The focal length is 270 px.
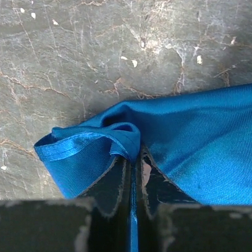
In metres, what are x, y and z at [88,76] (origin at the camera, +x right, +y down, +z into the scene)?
(-0.020, -0.027, 0.145)

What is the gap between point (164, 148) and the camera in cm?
14.0

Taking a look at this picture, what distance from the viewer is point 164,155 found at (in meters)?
0.142

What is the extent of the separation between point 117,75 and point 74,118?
0.142 ft

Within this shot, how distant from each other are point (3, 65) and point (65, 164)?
0.248 ft

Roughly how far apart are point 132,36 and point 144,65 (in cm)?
1.5

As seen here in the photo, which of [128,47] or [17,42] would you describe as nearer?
[128,47]

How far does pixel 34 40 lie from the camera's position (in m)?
0.149

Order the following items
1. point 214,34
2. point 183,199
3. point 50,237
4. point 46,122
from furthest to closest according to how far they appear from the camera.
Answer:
point 46,122 > point 214,34 > point 183,199 > point 50,237

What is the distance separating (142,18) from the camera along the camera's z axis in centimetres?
11.9

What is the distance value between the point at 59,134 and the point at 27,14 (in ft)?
0.217

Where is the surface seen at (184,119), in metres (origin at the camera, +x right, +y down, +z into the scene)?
(0.029, -0.004, 0.128)

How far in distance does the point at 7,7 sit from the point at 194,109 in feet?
0.376

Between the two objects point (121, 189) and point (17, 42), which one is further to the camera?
point (17, 42)

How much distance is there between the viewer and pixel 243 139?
0.395ft

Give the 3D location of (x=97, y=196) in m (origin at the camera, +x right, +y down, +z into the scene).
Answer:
(-0.008, 0.022, 0.083)

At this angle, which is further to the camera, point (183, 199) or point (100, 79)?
point (100, 79)

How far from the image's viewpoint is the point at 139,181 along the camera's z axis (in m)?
0.096

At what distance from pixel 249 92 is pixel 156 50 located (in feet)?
0.148

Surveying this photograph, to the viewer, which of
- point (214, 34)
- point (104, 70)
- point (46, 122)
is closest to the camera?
point (214, 34)

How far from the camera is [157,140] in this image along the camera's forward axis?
0.460 feet

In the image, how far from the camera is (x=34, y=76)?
161 millimetres

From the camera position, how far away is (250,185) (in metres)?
0.129
